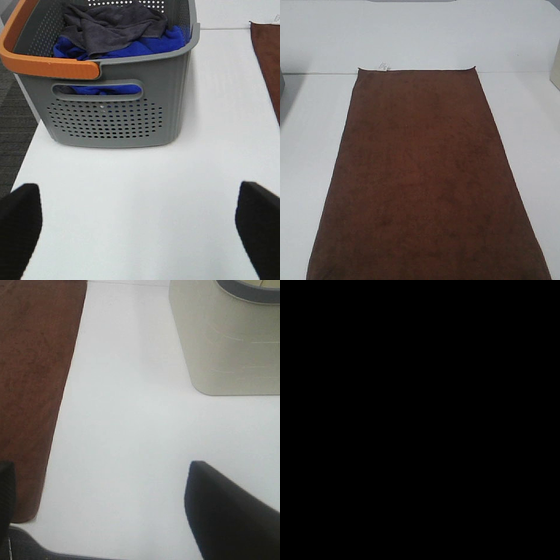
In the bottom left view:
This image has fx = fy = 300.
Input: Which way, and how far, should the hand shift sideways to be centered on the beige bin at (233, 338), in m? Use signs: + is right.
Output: +0.183
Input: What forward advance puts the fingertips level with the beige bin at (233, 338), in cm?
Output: 30.6
